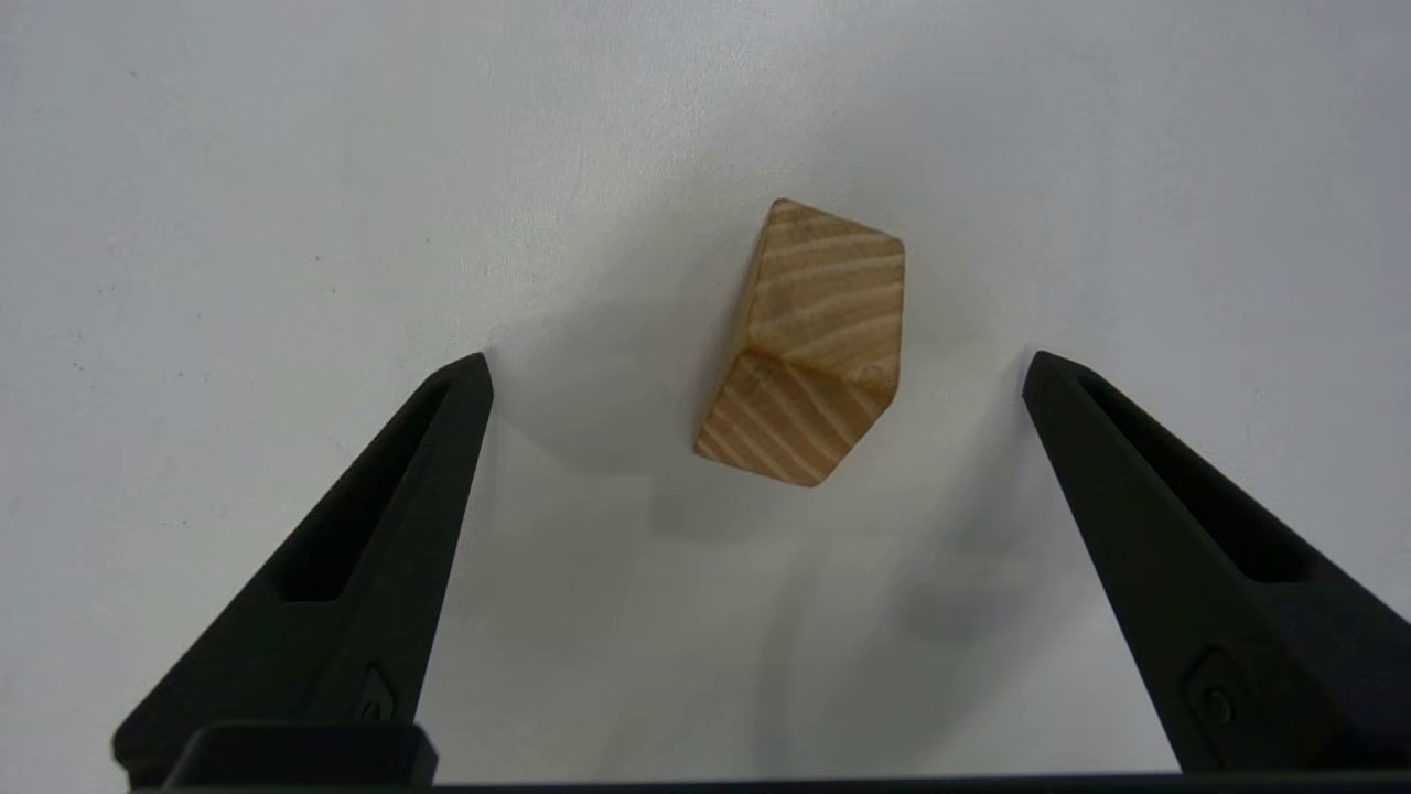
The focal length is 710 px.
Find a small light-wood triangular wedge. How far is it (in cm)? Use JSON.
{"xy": [805, 344], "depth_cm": 10.8}
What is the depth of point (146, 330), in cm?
12.5
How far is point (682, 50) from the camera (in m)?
0.118
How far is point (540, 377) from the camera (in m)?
0.129
